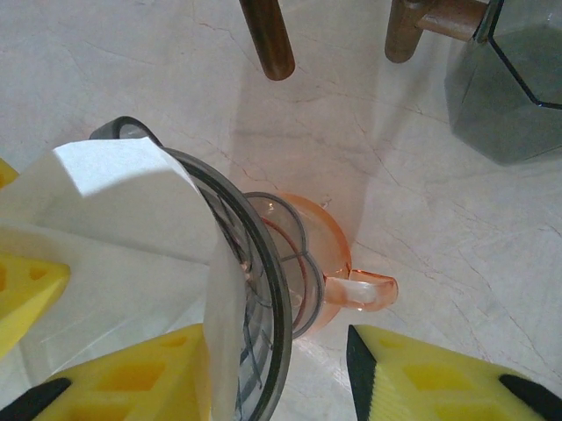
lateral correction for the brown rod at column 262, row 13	left
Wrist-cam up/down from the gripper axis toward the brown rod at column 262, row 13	up
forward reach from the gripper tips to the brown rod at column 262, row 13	15 cm
